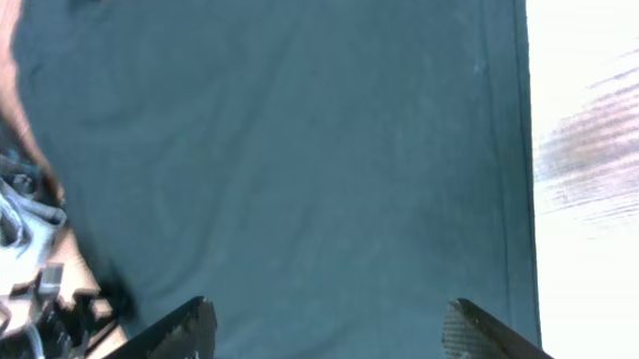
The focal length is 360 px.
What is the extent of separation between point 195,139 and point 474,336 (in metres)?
0.353

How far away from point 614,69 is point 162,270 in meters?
0.508

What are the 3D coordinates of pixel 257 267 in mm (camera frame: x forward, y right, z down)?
(388, -67, 95)

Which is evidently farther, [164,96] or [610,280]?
[164,96]

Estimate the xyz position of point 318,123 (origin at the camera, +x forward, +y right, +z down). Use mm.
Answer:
(300, 0, -46)

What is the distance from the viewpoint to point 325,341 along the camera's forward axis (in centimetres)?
37.0

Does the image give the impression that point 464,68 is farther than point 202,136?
No

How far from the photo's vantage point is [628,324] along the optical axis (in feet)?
0.745

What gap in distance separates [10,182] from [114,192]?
180 mm

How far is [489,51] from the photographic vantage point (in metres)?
0.224

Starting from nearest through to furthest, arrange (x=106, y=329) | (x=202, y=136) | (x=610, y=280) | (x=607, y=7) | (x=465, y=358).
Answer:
(x=465, y=358), (x=607, y=7), (x=610, y=280), (x=202, y=136), (x=106, y=329)

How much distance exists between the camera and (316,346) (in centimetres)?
37.8

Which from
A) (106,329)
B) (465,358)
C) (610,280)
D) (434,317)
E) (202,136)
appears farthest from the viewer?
(106,329)

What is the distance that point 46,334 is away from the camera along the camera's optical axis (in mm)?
440

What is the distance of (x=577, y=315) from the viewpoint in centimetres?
24.1

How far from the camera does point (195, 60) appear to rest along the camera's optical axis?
1.139ft

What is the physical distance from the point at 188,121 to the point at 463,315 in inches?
13.82

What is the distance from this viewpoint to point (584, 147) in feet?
0.697

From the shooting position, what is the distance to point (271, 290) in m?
0.387

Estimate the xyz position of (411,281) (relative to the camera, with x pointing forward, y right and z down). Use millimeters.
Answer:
(298, 78, 86)

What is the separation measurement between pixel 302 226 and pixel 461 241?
5.65 inches

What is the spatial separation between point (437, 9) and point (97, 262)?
0.598 meters

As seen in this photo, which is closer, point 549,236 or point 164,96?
point 549,236
